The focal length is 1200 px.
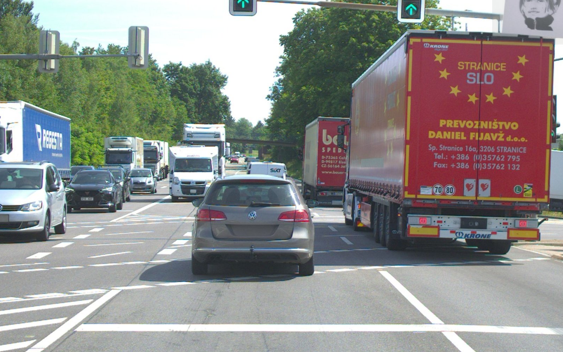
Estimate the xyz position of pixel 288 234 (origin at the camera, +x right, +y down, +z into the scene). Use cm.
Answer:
(10, 78, 1611)

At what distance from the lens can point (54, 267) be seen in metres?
18.6

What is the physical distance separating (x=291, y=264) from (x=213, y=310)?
327 centimetres

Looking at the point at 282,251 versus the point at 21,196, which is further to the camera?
the point at 21,196

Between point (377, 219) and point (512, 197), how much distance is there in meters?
7.87

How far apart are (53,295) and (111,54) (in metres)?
24.5

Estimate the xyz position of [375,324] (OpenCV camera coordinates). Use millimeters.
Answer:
(940, 1484, 12077)

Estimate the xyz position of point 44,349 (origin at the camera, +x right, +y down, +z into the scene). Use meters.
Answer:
(-2.02, 1.46, 10.25)

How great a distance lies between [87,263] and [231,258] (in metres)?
4.16

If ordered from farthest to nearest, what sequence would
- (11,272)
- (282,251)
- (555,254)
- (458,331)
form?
1. (555,254)
2. (11,272)
3. (282,251)
4. (458,331)

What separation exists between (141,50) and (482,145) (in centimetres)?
1999

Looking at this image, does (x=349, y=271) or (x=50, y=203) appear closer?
(x=349, y=271)

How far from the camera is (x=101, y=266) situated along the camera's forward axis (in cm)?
1906

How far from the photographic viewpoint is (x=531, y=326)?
1203cm

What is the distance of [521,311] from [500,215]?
9.40m

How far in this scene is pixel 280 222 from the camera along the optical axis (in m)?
16.1

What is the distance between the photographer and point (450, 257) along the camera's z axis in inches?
855

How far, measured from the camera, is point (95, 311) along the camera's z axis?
12.9 metres

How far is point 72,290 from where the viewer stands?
15204 mm

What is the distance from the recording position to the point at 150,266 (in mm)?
18947

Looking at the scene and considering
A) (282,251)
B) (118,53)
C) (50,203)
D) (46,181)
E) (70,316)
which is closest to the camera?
(70,316)

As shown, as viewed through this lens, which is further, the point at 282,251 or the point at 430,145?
the point at 430,145

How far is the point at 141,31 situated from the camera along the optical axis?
38399 mm
